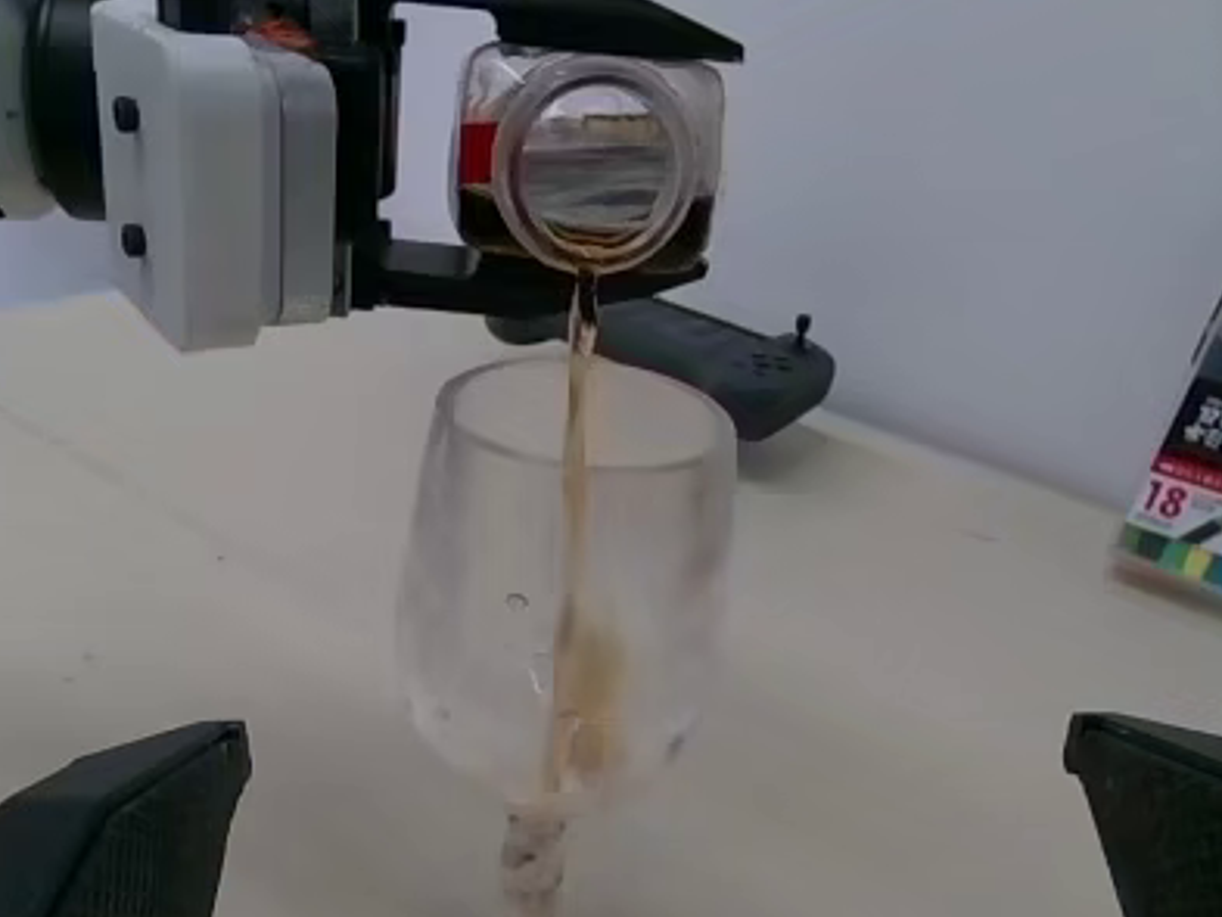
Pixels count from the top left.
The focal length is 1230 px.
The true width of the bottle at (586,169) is 52 mm.
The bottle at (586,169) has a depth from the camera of 233 mm.
